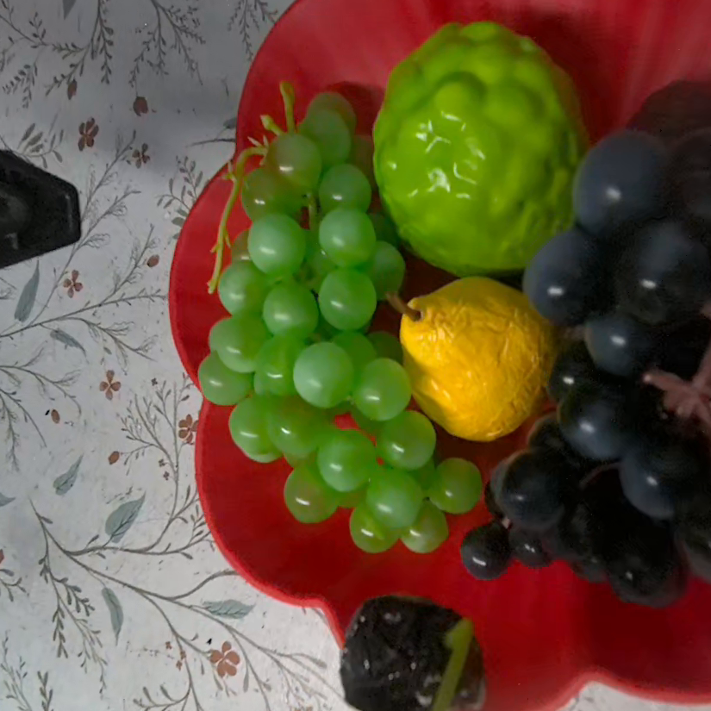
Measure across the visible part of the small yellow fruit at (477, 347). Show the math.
Actual size ~ 4.9 cm
Edges: (449, 283), (513, 430)
Apparent size = sqrt((513 - 449)**2 + (430 - 283)**2) = 160 px
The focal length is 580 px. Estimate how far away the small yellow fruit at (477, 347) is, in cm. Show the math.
Distance = focal length * actual size / apparent size = 580 * 4.9 / 160 = 17.8 cm
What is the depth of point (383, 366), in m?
0.179
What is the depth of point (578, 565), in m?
0.153
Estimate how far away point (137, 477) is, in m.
0.294
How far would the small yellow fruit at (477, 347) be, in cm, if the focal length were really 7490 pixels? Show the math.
Distance = focal length * actual size / apparent size = 7490 * 4.9 / 160 = 229.4 cm
